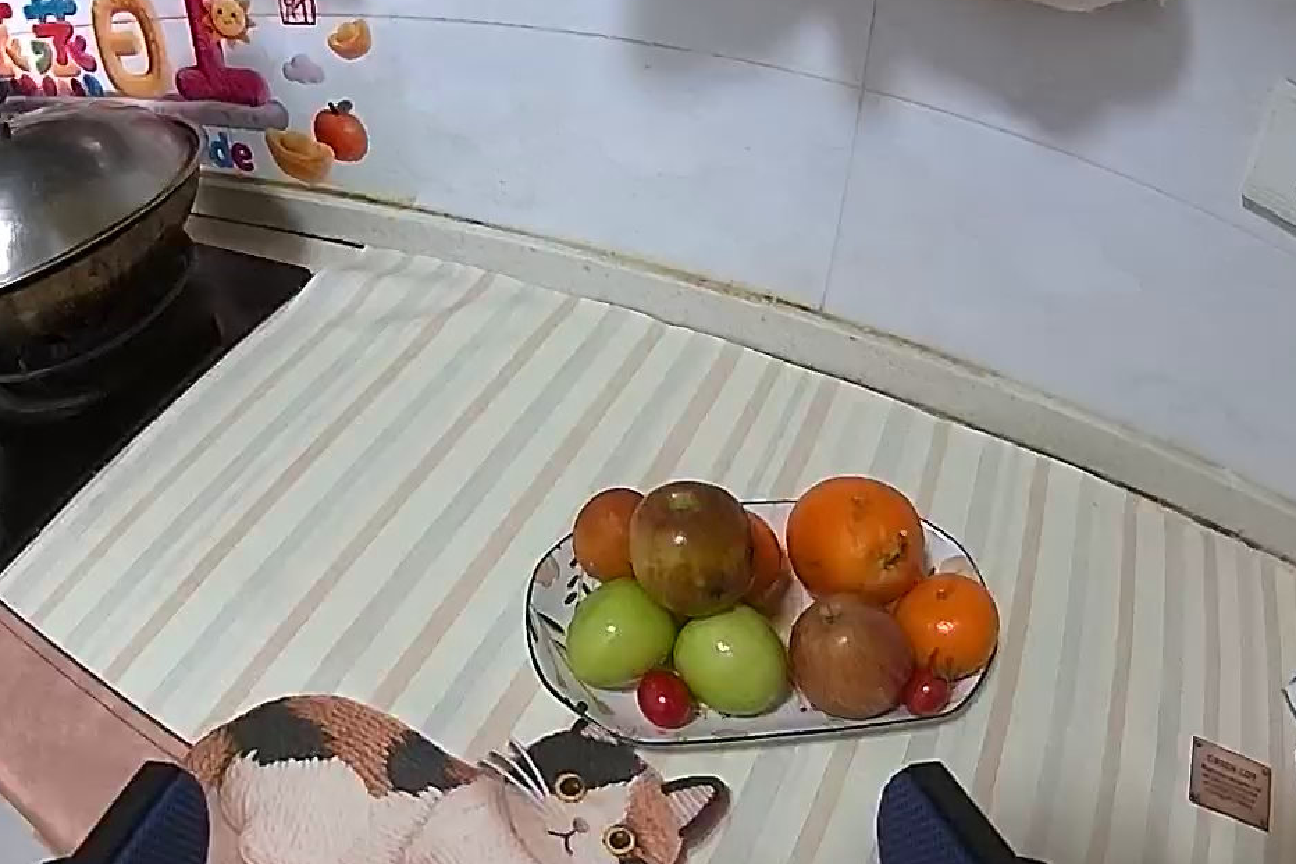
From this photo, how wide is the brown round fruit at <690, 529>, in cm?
Looks like 5.8 cm.
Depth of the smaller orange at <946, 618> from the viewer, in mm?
Approximately 423 mm.
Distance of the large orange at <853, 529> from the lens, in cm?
The depth is 43.4 cm.
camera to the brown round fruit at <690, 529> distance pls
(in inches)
It's 15.7 in away.
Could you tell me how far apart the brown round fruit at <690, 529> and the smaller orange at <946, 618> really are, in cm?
I get 15.8 cm.
